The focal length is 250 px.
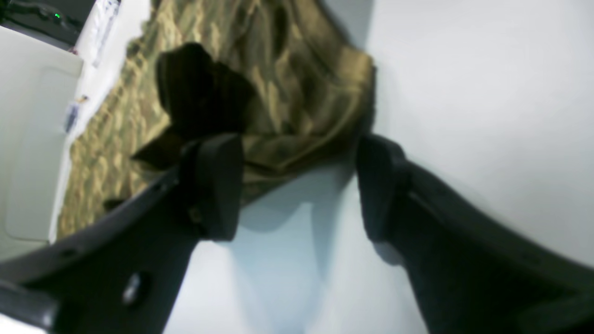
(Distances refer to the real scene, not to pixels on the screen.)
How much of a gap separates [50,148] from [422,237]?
94.3 centimetres

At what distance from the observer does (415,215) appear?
73 millimetres

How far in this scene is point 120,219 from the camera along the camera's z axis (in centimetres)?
6.2

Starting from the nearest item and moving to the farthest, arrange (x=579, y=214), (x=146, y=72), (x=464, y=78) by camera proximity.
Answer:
(x=579, y=214), (x=464, y=78), (x=146, y=72)

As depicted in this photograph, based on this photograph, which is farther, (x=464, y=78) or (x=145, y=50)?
(x=145, y=50)

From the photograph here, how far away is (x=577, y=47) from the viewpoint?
82 millimetres

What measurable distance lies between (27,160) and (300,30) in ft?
2.785

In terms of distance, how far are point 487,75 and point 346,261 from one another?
0.312ft

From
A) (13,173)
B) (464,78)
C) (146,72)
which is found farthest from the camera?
(13,173)

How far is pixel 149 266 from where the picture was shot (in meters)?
0.066

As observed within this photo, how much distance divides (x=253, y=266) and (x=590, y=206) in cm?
14.6

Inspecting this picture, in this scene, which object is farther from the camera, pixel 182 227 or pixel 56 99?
pixel 56 99

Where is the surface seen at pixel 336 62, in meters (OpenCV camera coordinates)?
(0.022, -0.058, 0.141)

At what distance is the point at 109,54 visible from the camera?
59.6 centimetres

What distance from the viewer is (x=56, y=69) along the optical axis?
2.561ft

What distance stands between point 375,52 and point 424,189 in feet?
0.290

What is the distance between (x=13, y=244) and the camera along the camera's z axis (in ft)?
1.847

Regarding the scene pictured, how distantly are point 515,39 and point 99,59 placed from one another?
2.867 feet

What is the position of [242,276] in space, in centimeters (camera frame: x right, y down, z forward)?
(-3.4, 6.7, 15.6)

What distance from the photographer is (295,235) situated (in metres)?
0.137

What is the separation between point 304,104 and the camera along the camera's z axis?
5.79 inches

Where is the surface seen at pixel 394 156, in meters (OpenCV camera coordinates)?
(0.030, -0.003, 0.079)

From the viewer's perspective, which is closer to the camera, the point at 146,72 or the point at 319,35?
the point at 319,35
